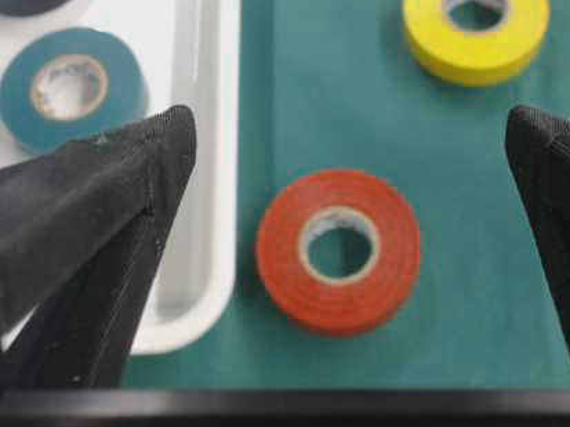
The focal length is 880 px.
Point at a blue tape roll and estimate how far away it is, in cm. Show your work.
Pixel: (91, 62)
Edges: (0, 109), (135, 62)
Apparent size = √((135 − 0)² + (109 − 62)²) = 143 px
True size ≈ 6.9 cm
Depth = focal length × true size ÷ apparent size = 880 × 6.9 ÷ 143 = 42.5 cm
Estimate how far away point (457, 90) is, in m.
0.453
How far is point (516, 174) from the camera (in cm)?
16.0
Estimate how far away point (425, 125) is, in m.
0.443
